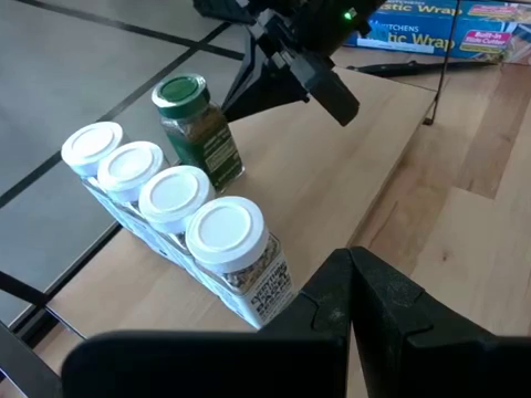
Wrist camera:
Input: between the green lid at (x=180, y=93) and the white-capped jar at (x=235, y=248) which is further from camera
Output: The green lid, it's more distant.
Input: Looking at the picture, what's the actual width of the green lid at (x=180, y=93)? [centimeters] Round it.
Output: Something like 4cm.
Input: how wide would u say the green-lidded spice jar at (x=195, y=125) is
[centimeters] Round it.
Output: 5cm, roughly.
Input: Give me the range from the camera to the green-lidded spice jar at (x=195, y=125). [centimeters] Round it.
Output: 29cm, roughly.
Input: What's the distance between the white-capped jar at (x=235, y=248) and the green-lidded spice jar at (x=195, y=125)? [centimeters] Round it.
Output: Roughly 15cm in a straight line.
